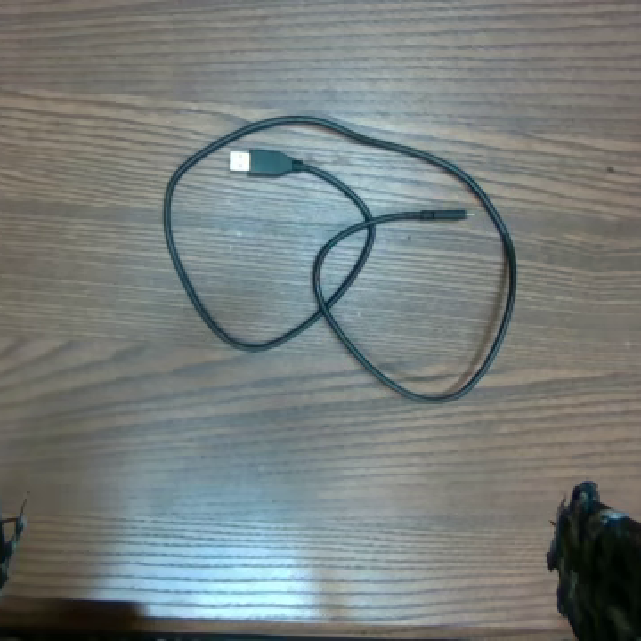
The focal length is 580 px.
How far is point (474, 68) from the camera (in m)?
0.390
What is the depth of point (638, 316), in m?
0.411
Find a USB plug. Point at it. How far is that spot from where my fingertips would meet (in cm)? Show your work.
Where the fingertips would meet: at (282, 526), depth: about 9.5 cm
USB plug: at (264, 162), depth: about 37.8 cm
Ahead = object depth - fingertip depth = 37.8 - 9.5 = 28.3 cm
Right of the fingertips: about -1.5 cm
Down from the fingertips: about -13.8 cm
Straight-line distance = sqrt(ahead^2 + right^2 + down^2) = sqrt(28.3^2 + (-1.5)^2 + (-13.8)^2) = 31.5 cm
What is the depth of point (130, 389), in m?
0.395
